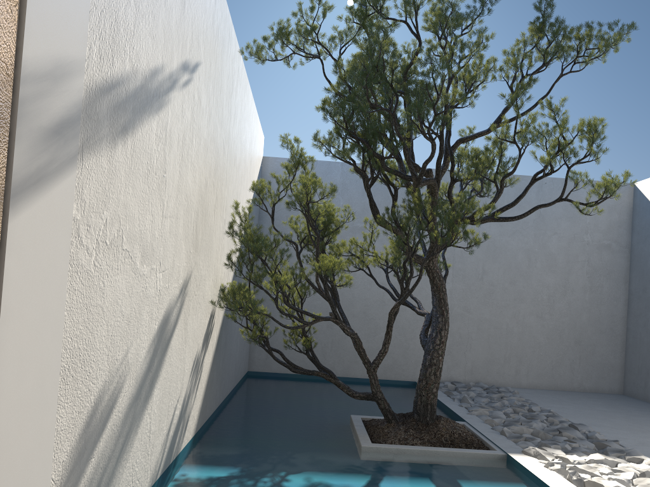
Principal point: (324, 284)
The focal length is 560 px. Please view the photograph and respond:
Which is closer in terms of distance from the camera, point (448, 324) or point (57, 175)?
point (57, 175)

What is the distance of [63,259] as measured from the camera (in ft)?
5.26

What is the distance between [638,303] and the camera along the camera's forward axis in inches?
278

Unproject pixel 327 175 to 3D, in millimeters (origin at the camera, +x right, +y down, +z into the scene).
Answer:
(29, -1393, 7219)

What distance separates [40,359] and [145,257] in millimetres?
944

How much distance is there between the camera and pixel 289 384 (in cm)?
657

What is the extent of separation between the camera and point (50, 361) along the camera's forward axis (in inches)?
61.6

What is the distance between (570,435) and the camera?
438 centimetres

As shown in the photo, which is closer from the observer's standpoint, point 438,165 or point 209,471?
point 209,471

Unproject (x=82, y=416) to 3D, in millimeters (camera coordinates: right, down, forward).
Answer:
(-789, 433, 1830)

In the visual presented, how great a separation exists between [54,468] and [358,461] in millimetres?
2284

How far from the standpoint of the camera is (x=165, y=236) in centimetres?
272

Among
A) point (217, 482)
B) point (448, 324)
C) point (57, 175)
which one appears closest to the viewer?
point (57, 175)

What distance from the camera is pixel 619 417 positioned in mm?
5553

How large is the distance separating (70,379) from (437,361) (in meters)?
2.94

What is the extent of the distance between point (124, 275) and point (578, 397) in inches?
242

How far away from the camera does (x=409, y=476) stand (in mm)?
3356

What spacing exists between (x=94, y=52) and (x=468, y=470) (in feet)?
10.2

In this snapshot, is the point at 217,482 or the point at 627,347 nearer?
the point at 217,482

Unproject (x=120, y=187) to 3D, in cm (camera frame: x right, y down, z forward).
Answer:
(-74, -35, 204)

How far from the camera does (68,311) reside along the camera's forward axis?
1670 mm

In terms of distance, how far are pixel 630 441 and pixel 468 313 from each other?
2919mm

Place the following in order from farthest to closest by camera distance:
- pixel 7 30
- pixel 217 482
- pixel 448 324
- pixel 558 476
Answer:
pixel 448 324
pixel 558 476
pixel 217 482
pixel 7 30
